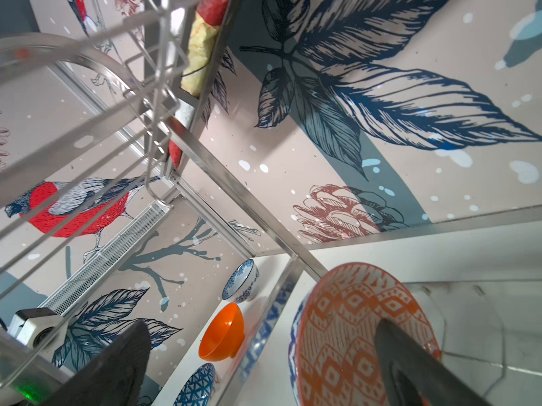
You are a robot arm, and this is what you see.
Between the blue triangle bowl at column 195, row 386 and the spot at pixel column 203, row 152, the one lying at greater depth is the blue triangle bowl at column 195, row 386.
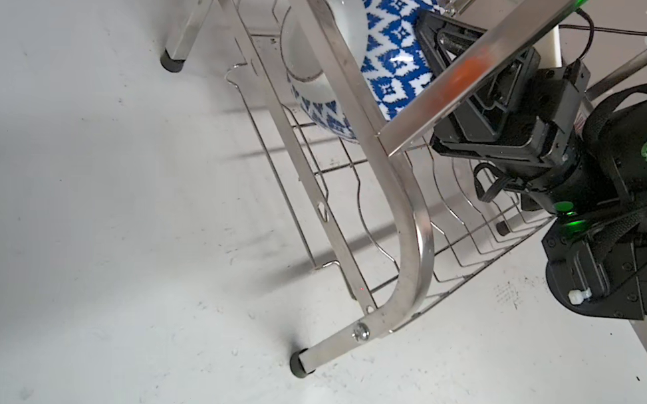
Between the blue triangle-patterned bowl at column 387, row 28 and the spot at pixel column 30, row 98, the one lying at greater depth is the spot at pixel column 30, row 98.
